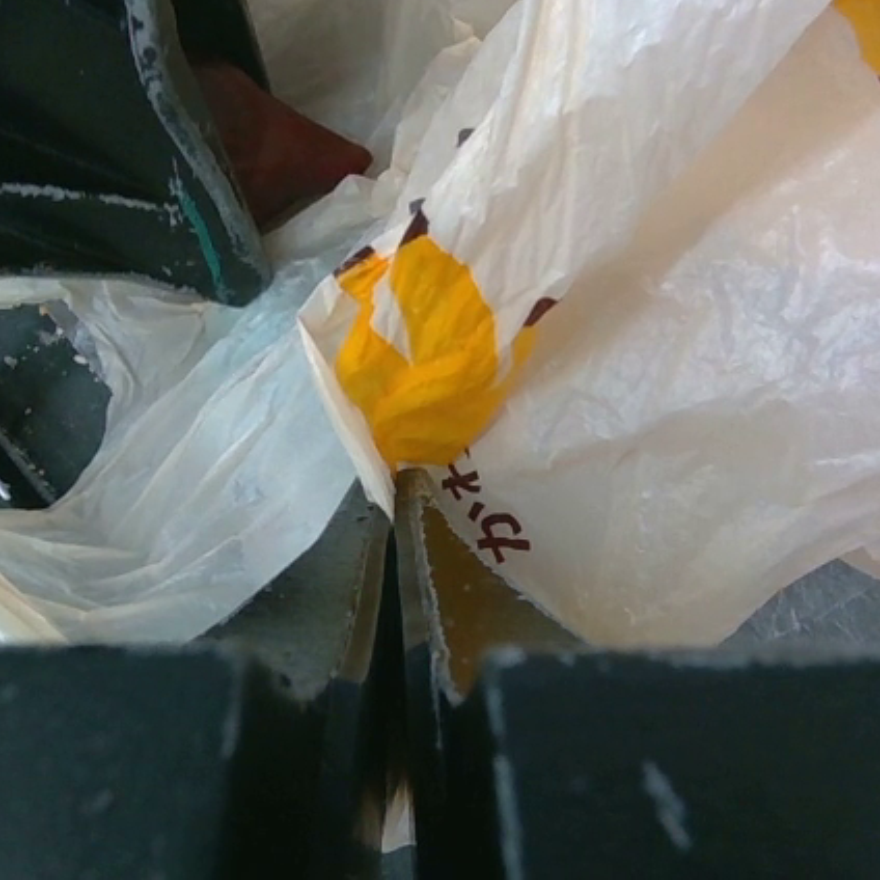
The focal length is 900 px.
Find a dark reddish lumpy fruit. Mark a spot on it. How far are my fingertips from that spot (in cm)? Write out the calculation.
Where the fingertips would meet: pixel (395, 488), depth ~ 14.9 cm
Dark reddish lumpy fruit: pixel (293, 158), depth ~ 19.0 cm
Ahead = object depth - fingertip depth = 19.0 - 14.9 = 4.1 cm
Right of the fingertips ~ -2.2 cm
Down from the fingertips ~ -6.5 cm
Total distance = sqrt(ahead**2 + right**2 + down**2) = sqrt(4.1**2 + (-2.2)**2 + (-6.5)**2) = 8.0 cm
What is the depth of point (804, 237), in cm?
13.3
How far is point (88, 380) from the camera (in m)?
0.228
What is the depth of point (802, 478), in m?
0.136
